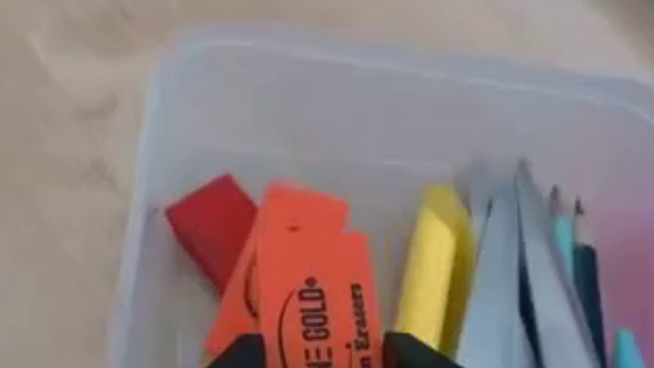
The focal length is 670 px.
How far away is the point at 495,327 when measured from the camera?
0.517ft

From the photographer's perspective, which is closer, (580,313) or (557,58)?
(580,313)

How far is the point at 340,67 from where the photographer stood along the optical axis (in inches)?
7.56

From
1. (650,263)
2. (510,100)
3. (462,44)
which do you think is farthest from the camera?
(462,44)

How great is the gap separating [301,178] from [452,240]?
44 mm

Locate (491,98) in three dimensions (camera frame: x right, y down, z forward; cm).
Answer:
(4.5, -2.3, 19.6)

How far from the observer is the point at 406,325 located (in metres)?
0.15

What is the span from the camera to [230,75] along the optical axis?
0.19 meters

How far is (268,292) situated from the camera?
0.359 feet

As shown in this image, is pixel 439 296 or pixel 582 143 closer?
pixel 439 296

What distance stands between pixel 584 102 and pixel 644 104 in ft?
0.04

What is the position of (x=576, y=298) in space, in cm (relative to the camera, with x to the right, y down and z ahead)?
(6.0, 2.8, 16.8)

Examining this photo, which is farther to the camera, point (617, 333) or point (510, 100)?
point (510, 100)

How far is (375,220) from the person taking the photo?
0.18 metres

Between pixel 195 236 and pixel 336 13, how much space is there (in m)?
0.10

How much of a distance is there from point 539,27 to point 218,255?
0.14 metres

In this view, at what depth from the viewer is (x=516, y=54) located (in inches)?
9.00

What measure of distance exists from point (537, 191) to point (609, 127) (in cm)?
2.4

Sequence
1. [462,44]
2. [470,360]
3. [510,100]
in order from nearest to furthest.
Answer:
[470,360] < [510,100] < [462,44]

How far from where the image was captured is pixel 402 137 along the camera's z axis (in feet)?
0.66

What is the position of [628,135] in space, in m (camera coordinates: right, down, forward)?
(0.076, -0.012, 0.181)

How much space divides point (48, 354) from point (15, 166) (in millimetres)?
52

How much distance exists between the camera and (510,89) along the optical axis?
0.628 ft
